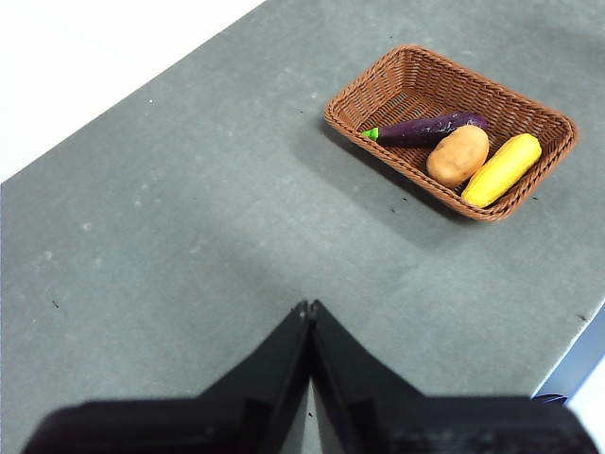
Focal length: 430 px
Input: Would the purple eggplant sit on the left once the photo is rotated through 180 degrees?
Output: Yes
Input: To get the yellow corn cob out of the picture by the shortest sideways route, do I slide it left or right?
Output: Right
Input: If a report wrongly lists one of the brown wicker basket near [406, 81] or the yellow corn cob as the smaller, which one does it list?
Output: The brown wicker basket
Input: If the goal is to get the purple eggplant nearer the photo's vertical midline, should I tap its left or right side?
Output: Right
